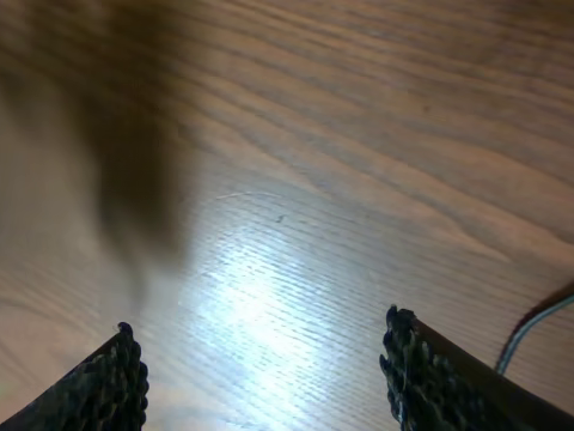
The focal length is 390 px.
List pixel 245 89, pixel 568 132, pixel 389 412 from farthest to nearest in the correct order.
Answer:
pixel 389 412 → pixel 245 89 → pixel 568 132

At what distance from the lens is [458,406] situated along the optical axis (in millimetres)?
69

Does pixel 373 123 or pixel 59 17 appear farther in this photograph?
pixel 59 17

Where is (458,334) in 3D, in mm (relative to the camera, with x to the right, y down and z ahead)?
(99, 69, 234)

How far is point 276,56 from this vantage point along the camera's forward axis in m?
0.224

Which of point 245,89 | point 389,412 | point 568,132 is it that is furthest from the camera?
point 389,412

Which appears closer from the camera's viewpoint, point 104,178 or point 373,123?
point 373,123

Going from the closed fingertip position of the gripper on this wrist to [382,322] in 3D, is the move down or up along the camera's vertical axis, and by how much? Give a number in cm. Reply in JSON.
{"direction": "down", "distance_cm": 3.1}

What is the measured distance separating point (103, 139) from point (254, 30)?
0.424ft

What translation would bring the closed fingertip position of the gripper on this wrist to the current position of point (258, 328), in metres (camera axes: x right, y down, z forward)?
(-0.011, 0.043, 0.171)

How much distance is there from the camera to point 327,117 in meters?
0.225

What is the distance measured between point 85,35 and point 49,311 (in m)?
0.223

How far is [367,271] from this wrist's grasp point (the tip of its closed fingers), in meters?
0.155

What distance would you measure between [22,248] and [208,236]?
0.175 m

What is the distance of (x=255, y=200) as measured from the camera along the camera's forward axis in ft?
0.807

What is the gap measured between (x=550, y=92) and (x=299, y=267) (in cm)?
15.9

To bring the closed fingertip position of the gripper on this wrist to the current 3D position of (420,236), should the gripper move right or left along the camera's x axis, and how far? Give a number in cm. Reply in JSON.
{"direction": "right", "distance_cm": 8.4}

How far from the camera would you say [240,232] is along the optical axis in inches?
9.97

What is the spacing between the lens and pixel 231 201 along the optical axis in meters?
0.250

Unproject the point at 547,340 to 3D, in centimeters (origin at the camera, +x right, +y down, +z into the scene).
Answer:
(14.0, 6.8, 22.3)

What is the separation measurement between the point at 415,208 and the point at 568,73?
0.306 ft

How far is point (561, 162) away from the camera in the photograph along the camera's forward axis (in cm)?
20.4

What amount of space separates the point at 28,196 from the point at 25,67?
98 mm

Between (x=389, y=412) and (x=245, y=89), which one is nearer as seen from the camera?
(x=245, y=89)

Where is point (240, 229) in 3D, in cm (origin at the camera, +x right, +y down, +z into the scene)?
(-3.1, 0.9, 25.3)

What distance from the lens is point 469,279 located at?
226 millimetres

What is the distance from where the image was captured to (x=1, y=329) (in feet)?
1.091
